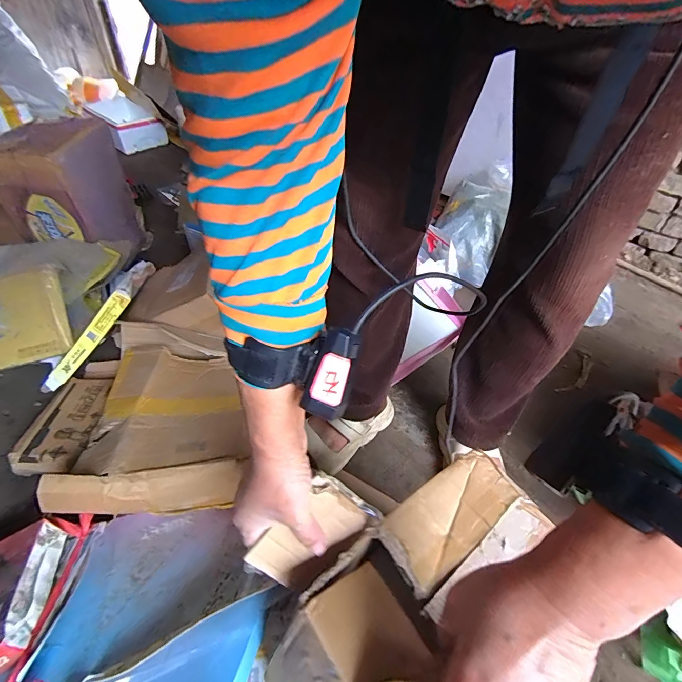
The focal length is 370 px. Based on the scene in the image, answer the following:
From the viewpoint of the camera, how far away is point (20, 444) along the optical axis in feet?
2.109

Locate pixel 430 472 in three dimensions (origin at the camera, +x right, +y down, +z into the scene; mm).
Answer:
(176, 256, 715)

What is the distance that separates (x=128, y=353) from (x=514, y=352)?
704 mm

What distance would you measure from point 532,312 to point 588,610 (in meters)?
0.345

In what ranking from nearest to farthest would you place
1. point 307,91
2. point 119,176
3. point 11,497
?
point 307,91
point 11,497
point 119,176

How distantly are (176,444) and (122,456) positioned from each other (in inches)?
2.93

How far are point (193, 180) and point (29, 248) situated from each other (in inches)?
37.63

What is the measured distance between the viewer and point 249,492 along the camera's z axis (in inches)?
12.41

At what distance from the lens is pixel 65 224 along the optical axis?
936 mm

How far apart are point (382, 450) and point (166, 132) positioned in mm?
2030

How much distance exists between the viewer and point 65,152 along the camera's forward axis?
84.4cm

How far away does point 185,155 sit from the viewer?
70.58 inches

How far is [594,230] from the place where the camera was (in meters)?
0.402

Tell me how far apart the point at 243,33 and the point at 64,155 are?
94.6cm

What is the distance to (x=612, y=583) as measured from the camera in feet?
0.648

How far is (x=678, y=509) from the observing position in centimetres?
18.5

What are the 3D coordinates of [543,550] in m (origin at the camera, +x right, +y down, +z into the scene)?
(0.127, 0.132, 0.229)

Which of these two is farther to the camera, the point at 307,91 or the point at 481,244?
the point at 481,244

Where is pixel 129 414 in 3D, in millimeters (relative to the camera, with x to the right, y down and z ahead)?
(-360, 124, 623)

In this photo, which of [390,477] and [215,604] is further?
[390,477]

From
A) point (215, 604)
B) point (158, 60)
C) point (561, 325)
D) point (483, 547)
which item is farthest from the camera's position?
point (158, 60)

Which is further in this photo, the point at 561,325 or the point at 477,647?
the point at 561,325

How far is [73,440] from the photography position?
661mm
